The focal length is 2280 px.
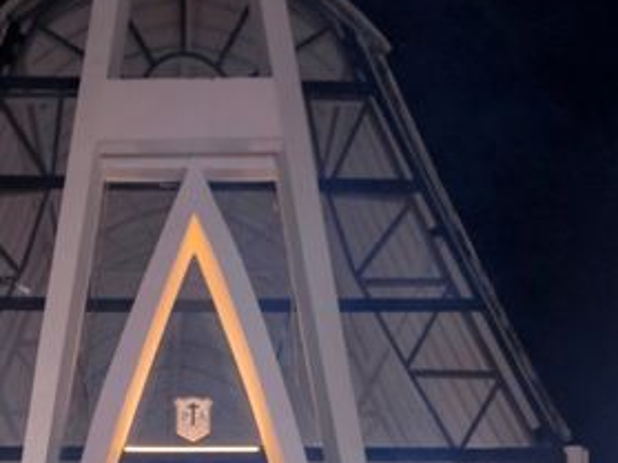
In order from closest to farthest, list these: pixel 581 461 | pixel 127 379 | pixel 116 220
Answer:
1. pixel 127 379
2. pixel 581 461
3. pixel 116 220

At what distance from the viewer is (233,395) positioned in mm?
57298

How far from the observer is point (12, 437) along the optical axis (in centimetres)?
4549

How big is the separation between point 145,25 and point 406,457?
30.0 ft

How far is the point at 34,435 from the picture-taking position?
67.3 ft

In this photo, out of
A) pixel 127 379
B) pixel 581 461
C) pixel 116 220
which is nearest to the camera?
pixel 127 379

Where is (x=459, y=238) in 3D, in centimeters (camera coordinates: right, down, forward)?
(221, 10, 3359)

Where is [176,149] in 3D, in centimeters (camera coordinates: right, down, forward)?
(-122, -75, 2095)

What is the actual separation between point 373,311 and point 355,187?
6.29 feet

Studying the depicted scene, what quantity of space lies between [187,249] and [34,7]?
512 inches

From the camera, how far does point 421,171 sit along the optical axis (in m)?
33.8

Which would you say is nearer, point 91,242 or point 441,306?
point 91,242

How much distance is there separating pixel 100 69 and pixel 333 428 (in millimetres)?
3950

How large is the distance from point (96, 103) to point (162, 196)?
2387cm

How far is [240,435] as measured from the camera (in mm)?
57715

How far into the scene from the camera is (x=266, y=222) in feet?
146

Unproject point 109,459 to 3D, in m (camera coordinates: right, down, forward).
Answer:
(-1.82, 2.09, 20.79)

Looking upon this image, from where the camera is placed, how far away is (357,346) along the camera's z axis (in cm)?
3886

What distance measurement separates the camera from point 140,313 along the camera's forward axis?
21.2m

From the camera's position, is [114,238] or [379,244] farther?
[114,238]

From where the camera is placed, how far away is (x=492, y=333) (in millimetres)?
33304

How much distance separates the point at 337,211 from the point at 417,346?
2.84 m
